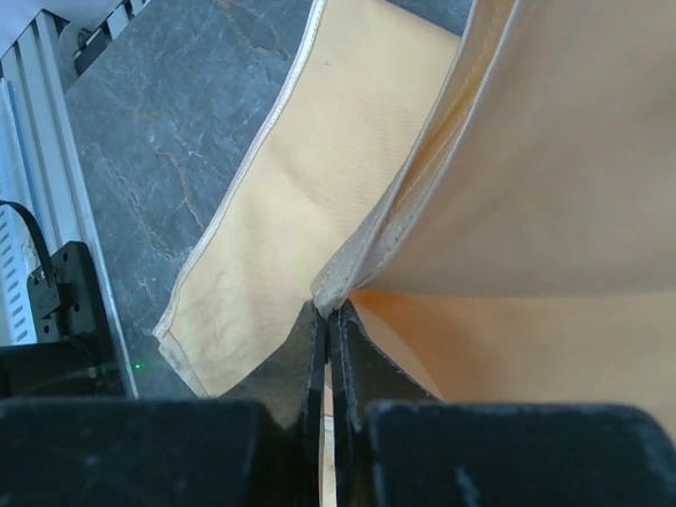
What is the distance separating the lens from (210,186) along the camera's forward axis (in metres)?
0.308

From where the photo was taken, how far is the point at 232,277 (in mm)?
293

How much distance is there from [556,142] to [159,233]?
0.811 ft

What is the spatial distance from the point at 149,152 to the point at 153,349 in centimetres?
13.3

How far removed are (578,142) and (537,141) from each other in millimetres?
14

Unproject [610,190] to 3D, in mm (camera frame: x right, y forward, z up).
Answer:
(99, 180, 23)

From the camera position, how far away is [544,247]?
189mm

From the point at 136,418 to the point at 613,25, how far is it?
7.81 inches

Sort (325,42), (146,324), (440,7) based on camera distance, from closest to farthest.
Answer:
(440,7) < (325,42) < (146,324)

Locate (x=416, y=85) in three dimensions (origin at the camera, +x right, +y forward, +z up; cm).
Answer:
(3.8, 24.3, 8.2)

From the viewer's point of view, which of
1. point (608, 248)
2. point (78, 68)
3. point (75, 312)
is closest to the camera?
point (608, 248)

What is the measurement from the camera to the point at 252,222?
289mm

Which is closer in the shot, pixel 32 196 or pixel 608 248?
pixel 608 248

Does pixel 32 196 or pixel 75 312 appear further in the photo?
pixel 32 196

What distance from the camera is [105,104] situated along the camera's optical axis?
36.8 centimetres

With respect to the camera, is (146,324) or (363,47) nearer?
(363,47)

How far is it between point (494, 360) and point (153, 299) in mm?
222

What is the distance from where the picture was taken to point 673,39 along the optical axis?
6.56 inches

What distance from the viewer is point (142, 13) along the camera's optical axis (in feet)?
1.168

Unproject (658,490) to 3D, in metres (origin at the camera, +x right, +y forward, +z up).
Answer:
(0.020, 0.031, -0.015)

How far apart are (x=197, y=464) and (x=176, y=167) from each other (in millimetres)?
316

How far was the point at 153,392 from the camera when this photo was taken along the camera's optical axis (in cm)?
32.0

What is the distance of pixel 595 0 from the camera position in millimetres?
172
